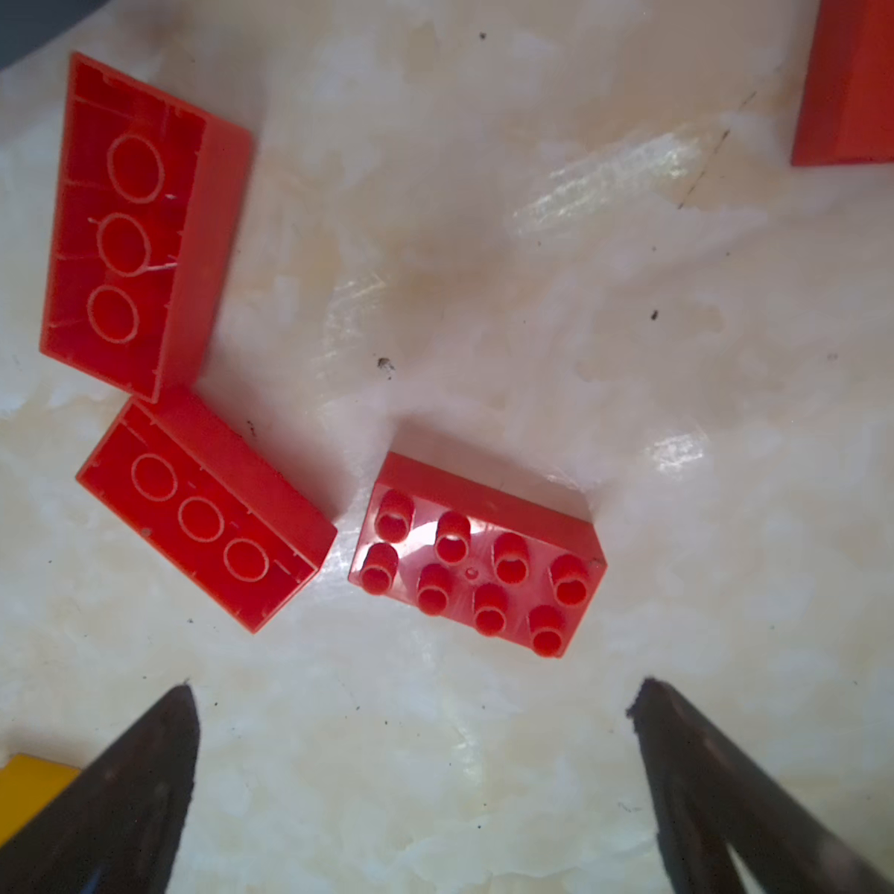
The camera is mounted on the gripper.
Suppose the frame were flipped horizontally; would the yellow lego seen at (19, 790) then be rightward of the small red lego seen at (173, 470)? yes
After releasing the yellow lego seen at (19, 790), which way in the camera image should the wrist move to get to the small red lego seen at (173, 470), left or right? right
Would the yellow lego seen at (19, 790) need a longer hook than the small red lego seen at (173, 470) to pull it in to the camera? yes
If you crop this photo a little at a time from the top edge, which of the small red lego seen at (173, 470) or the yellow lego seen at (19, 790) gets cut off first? the small red lego
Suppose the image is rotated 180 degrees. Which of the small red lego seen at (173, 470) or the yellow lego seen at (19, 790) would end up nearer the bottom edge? the small red lego
